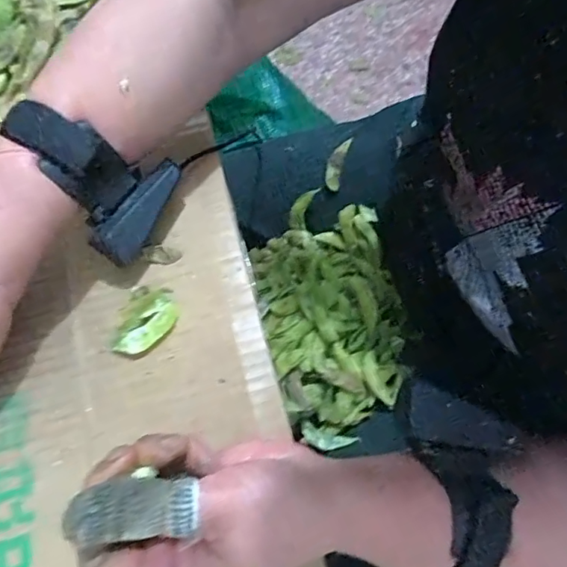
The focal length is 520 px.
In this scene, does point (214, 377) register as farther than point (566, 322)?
No

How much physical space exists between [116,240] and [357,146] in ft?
1.080

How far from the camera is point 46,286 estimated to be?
338mm

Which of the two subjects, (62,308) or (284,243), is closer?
(62,308)

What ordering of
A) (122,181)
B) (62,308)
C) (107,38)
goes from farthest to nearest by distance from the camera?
(62,308) > (122,181) > (107,38)

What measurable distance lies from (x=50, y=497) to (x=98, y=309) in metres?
0.112

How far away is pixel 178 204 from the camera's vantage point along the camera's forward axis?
1.145 ft

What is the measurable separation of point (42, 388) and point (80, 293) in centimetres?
6.3

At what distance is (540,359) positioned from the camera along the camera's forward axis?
35.7cm

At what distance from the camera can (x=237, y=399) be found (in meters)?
0.314

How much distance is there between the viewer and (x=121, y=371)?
0.318 m

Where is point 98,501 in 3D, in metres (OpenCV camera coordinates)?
(-0.076, 0.090, 0.215)

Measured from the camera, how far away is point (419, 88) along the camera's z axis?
121.7cm

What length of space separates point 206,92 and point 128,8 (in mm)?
62

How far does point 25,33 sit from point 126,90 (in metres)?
0.173

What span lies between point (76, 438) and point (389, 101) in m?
1.133

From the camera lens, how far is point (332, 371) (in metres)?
0.505

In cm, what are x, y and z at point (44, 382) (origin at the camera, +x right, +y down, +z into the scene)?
(-14.8, 6.2, 32.0)

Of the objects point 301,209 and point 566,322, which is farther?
point 301,209

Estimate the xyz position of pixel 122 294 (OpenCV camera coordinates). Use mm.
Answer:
(-105, 7, 333)

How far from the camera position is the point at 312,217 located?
578 millimetres

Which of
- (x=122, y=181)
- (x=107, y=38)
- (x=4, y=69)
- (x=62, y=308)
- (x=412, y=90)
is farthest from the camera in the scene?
(x=412, y=90)

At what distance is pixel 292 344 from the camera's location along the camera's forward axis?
1.681 ft
